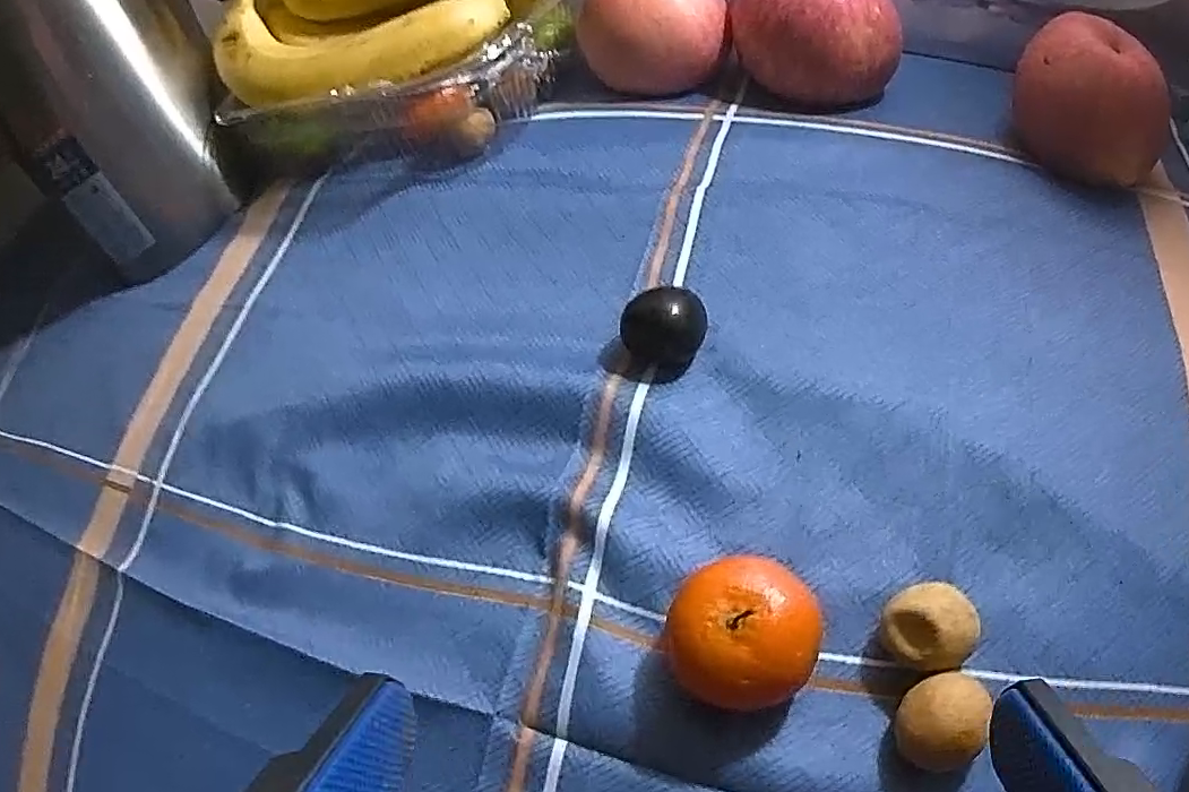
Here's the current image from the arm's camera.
the orange tangerine @ [742, 633] breadth	3.9 cm
dark plum visible	yes
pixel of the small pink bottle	small pink bottle not found
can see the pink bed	no
